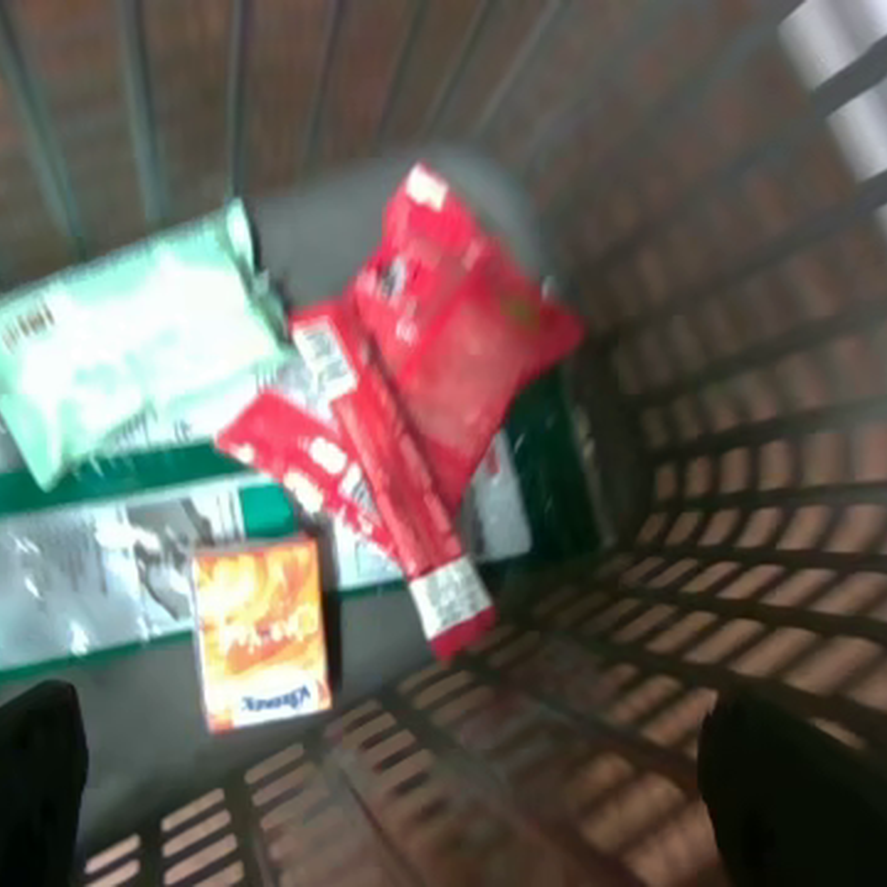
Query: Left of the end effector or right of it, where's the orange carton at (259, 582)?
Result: Left.
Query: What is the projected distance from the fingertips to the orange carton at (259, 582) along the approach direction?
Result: 0.193 m.
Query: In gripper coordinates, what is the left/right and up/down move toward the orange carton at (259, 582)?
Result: 0.051 m to the left and 0.119 m down.
